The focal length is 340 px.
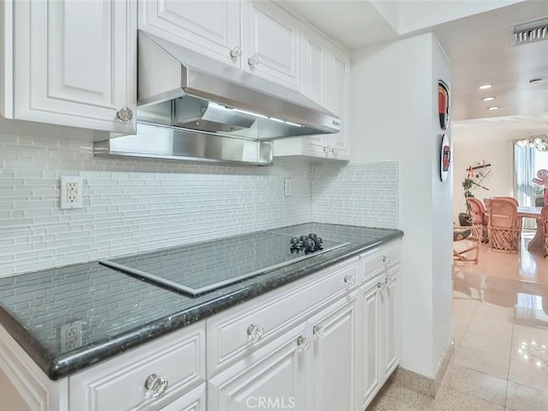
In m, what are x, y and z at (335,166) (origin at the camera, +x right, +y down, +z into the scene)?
(0.45, -0.29, 2.50)

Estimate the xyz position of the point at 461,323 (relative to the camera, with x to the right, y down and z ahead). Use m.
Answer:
(1.67, 1.05, 3.05)

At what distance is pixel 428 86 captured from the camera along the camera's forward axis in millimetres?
2070

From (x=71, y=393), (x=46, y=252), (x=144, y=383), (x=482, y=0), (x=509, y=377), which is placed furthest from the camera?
(x=509, y=377)

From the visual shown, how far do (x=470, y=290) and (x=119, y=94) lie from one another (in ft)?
14.1

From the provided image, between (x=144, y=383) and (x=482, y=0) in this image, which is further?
(x=482, y=0)

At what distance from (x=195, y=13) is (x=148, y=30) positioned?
246mm

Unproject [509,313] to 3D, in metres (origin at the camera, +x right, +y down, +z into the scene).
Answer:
(2.25, 1.03, 3.29)

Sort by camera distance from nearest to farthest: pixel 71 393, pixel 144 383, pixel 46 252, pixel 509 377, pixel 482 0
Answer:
pixel 71 393
pixel 144 383
pixel 46 252
pixel 482 0
pixel 509 377

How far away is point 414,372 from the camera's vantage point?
83.2 inches

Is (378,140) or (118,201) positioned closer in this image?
(118,201)

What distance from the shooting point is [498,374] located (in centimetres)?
224

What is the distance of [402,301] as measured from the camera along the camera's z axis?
2.17 metres

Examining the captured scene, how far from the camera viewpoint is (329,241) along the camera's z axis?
6.06 ft

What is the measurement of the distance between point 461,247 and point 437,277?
4907mm

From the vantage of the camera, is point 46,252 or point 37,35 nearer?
point 37,35

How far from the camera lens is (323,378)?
1407 millimetres

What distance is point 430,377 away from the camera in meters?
2.06

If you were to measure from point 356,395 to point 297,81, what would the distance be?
1.63 m

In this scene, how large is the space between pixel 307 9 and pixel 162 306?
1.67m

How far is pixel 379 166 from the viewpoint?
227 centimetres

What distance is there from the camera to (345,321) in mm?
1570

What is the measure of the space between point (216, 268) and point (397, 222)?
4.56 ft
